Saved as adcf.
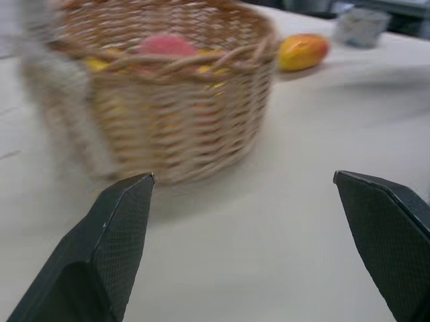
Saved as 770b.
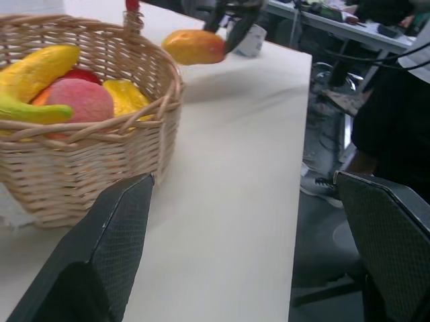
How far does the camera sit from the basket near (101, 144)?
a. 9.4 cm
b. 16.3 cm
b.
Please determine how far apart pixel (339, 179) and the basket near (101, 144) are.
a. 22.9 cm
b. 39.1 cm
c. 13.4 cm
c.
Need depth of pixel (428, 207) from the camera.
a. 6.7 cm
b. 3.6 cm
a.
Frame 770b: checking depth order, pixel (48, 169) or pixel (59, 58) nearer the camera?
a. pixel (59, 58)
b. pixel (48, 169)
b.
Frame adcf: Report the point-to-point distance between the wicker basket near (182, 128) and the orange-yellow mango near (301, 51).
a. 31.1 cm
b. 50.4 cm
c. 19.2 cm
a.
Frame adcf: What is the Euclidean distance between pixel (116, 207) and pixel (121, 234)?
0.7 cm
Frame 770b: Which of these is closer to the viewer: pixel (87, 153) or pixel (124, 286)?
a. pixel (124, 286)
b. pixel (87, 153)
a.
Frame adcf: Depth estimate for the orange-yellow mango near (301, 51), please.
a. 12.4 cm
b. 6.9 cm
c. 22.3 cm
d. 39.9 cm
d.
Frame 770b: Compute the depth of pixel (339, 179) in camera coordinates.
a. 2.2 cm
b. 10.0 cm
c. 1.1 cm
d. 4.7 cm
b.
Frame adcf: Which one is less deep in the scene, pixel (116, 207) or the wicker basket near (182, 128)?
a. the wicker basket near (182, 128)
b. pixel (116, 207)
b.
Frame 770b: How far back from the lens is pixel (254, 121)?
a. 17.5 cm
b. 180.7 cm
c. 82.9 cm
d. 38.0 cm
d.
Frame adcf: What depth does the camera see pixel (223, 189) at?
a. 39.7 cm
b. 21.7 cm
b.
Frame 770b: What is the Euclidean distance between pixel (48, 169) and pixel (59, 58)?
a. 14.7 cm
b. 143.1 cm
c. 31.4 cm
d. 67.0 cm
a.
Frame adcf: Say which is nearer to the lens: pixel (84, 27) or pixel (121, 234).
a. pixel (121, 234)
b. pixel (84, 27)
a.
